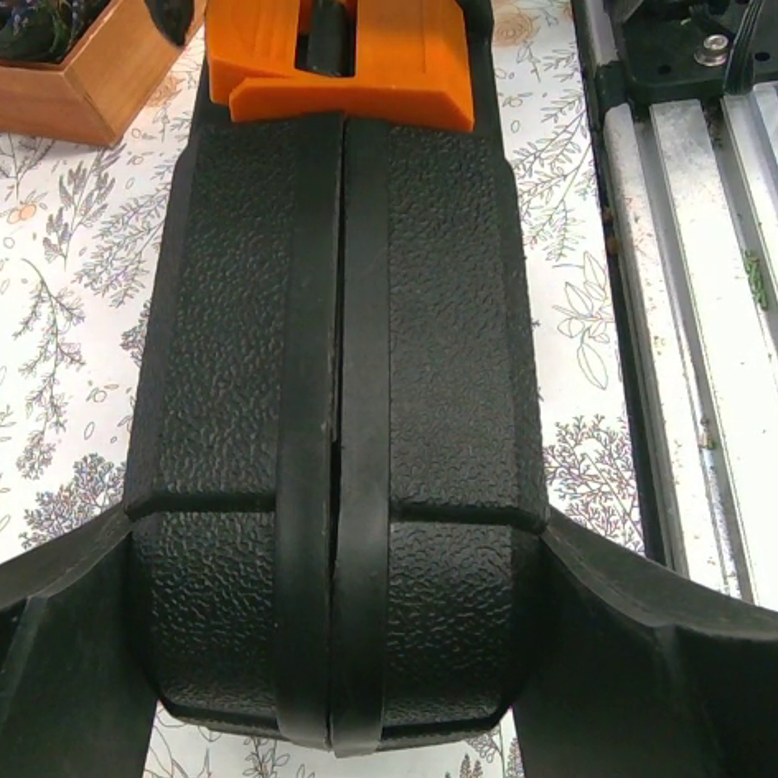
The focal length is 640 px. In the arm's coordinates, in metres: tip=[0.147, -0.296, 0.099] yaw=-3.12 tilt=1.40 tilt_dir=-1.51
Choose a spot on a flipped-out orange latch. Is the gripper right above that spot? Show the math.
Flipped-out orange latch: at (411, 48)
Where the gripper would land: (335, 483)
Gap right in the picture ≈ 0.029 m
Gap up in the picture ≈ 0.063 m
Picture right, in the arm's axes = (cos(yaw), sin(yaw)) = (cos(-3.12), sin(-3.12)) = (-1.000, -0.022)
Picture up, in the arm's axes = (-sin(yaw), cos(yaw)) = (0.022, -1.000)
Move = gap right × picture right + gap up × picture up = 0.029 × (-1.000, -0.022) + 0.063 × (0.022, -1.000) = (-0.028, -0.064) m
Goal = tip + move = (0.147, -0.296) + (-0.028, -0.064) = (0.119, -0.360) m
Length of the move = √((-0.028)² + (-0.064)²) = 0.070 m
Lined up (within 0.02 m)? 0.070 ≥ 0.02, so no
